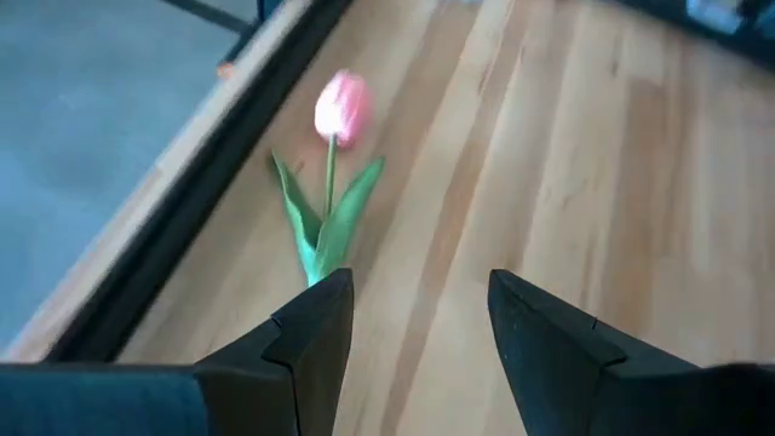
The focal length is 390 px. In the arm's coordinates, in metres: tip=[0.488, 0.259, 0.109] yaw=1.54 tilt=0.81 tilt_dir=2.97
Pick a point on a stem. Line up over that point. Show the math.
Stem: pixel (332, 141)
Where the gripper would land: (378, 349)
Gap right in the picture ≈ -0.032 m
Gap up in the picture ≈ 0.118 m
Picture right, in the arm's axes = (cos(yaw), sin(yaw)) = (cos(1.54), sin(1.54)) = (0.031, 1.000)
Picture up, in the arm's axes = (-sin(yaw), cos(yaw)) = (-1.000, 0.031)
Move = gap right × picture right + gap up × picture up = -0.032 × (0.031, 1.000) + 0.118 × (-1.000, 0.031) = (-0.119, -0.028) m
Target = tip + move = (0.488, 0.259) + (-0.119, -0.028) = (0.369, 0.231) m
Distance to move = √((-0.119)² + (-0.028)²) = 0.122 m
Lined up to begin with (within 0.02 m)? 0.122 ≥ 0.02, so no
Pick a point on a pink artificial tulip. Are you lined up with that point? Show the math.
Pink artificial tulip: pixel (343, 102)
Where the gripper would land: (378, 349)
Gap right in the picture ≈ -0.027 m
Gap up in the picture ≈ 0.139 m
Picture right, in the arm's axes = (cos(yaw), sin(yaw)) = (cos(1.54), sin(1.54)) = (0.031, 1.000)
Picture up, in the arm's axes = (-sin(yaw), cos(yaw)) = (-1.000, 0.031)
Move = gap right × picture right + gap up × picture up = -0.027 × (0.031, 1.000) + 0.139 × (-1.000, 0.031) = (-0.140, -0.023) m
Target = tip + move = (0.488, 0.259) + (-0.140, -0.023) = (0.348, 0.236) m
Distance to move = √((-0.140)² + (-0.023)²) = 0.142 m
Lined up (within 0.02 m)? 0.142 ≥ 0.02, so no
